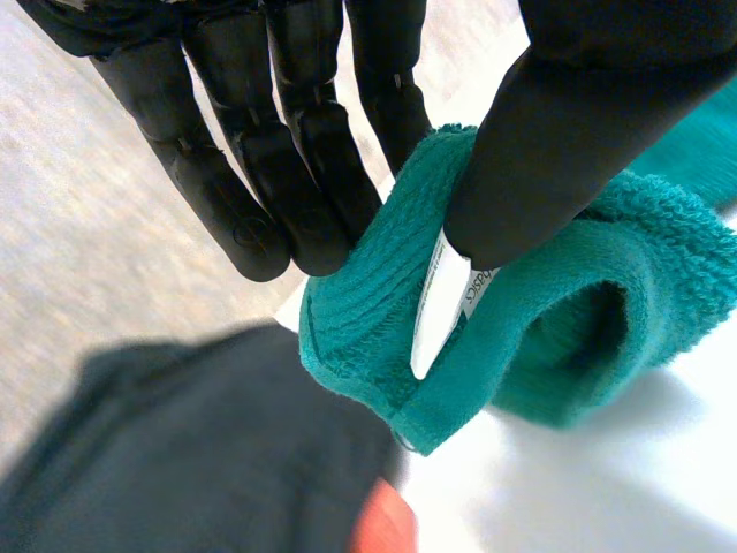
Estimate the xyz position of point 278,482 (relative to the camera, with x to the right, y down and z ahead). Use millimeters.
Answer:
(-51, 112, 250)

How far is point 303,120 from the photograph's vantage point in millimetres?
135

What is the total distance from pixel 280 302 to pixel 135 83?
61.9 cm

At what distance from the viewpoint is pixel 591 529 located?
18.5 cm

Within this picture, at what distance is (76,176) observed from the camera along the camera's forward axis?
22.64 inches

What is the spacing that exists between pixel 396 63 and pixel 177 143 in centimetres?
7.0

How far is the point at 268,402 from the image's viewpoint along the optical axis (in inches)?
12.15

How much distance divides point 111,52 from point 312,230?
0.06m

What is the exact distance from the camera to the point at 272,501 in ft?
0.79

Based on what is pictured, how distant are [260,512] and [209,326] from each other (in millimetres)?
468

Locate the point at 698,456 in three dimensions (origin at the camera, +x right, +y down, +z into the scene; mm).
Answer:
(134, 72, 182)

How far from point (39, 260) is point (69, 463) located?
37.8 cm

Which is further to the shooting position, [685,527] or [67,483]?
[67,483]

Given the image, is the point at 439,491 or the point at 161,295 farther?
the point at 161,295

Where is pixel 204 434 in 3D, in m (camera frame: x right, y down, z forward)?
(-0.107, 0.100, 0.292)

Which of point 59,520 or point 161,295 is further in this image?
point 161,295

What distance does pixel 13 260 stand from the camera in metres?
0.56

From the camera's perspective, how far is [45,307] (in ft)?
1.88

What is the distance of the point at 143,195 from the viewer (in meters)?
0.61

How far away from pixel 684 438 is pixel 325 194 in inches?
7.14

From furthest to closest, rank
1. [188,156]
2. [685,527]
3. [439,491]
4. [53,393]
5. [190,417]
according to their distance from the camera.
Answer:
1. [53,393]
2. [190,417]
3. [439,491]
4. [685,527]
5. [188,156]

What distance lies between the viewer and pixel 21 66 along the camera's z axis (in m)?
0.54

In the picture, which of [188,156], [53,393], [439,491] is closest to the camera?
[188,156]
